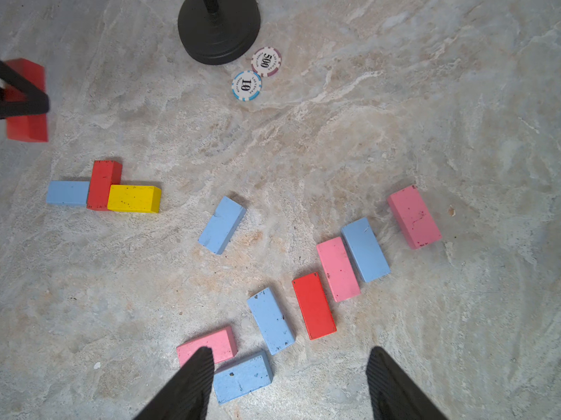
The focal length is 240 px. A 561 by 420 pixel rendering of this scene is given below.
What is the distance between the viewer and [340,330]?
0.818ft

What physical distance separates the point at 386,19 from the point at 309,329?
36.8cm

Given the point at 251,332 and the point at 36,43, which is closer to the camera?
the point at 251,332

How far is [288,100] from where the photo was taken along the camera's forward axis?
31.1cm

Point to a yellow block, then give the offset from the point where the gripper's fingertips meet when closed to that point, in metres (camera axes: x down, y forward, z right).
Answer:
(134, 198), offset (-0.067, 0.209, -0.185)

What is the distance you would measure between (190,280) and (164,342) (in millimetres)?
72

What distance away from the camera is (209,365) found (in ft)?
0.287

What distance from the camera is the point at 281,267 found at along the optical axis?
0.893ft

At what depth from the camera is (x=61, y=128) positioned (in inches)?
14.21

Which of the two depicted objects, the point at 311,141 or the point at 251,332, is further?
the point at 311,141

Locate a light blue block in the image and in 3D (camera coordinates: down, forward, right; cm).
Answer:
[67, 192], at (-2.1, 32.0, -27.8)

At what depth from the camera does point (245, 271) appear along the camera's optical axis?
0.911 ft

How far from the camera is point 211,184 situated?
306 mm

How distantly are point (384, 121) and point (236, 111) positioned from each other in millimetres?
188

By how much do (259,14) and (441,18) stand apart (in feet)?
0.769

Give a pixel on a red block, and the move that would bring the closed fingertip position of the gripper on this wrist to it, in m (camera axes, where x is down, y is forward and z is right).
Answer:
(101, 183), offset (-0.086, 0.220, -0.233)

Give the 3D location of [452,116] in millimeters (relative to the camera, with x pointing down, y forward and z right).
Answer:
(-101, 274, 201)

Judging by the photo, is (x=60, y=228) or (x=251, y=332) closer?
(x=251, y=332)

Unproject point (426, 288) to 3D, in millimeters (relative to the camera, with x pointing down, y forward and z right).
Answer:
(79, 244, 157)

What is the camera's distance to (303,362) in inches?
9.80
